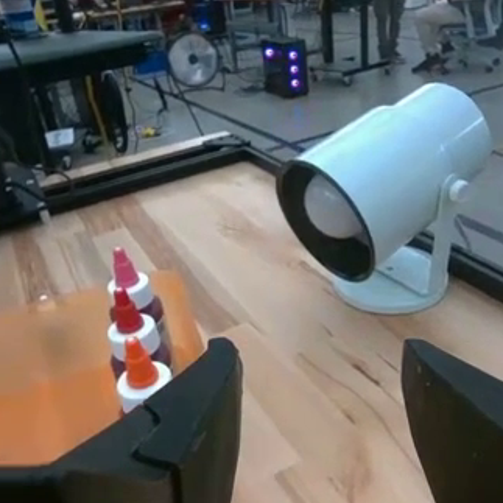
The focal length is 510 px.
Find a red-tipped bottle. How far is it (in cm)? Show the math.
Pixel: (133, 324)
Edges: (107, 335), (154, 325)
Apparent size = √((154 - 107)² + (335 - 325)²) = 48 px
Real size ≈ 2.7 cm
Depth = focal length × real size / apparent size = 510 × 2.7 / 48 = 28.7 cm
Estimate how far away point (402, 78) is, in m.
4.408
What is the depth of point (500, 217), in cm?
242.7
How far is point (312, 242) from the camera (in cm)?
42.8
